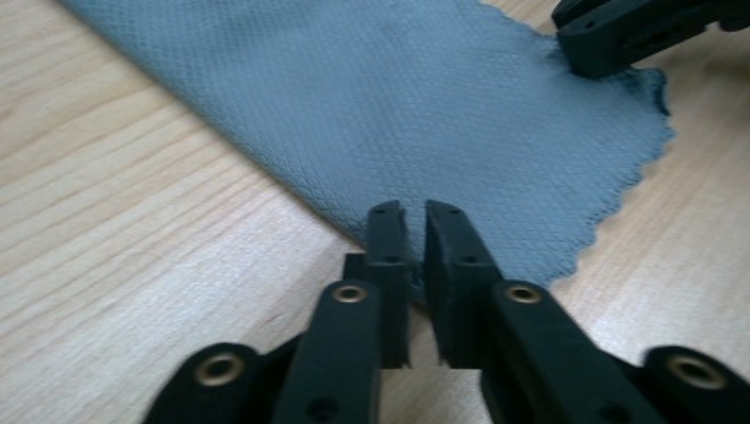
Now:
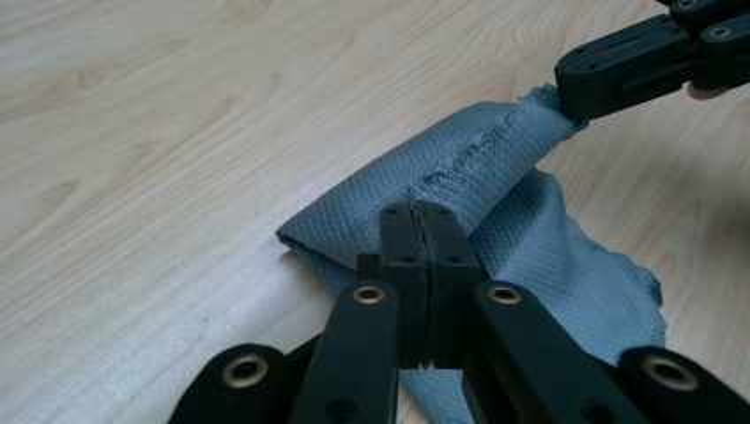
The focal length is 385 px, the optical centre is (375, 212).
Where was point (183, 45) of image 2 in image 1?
out of view
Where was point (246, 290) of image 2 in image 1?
[76, 75]
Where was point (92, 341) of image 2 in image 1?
out of view
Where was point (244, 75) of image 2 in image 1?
out of view
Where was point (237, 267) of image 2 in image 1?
[73, 54]
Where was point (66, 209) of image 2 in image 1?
out of view
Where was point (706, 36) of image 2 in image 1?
out of view
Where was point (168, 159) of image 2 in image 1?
out of view
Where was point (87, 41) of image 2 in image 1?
out of view
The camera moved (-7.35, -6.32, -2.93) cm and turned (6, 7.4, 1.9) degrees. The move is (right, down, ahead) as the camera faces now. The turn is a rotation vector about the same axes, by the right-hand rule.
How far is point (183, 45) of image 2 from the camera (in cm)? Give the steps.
Match in image 1: out of view, so can't triangulate
Estimated depth ~ 22.8 cm
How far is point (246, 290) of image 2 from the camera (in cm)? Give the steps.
Match in image 1: (76, 75)
Lens distortion: small
Without the rotation = (76, 75) rotated by (-6, -7.4, -1.9) degrees = (-6, 117)
Disparity in x = -6 - 246 = -252 px
Pixels from centre = -6 - 375 = -381 px
Depth = (focal length * move right - pixels from centre * move ahead) / disparity = (385 * (-7.35) - (-381) * (-2.93)) / (-252) = (-2829.75 - 1116.33) / (-252) = -3946.08 / (-252) = 15.7 cm
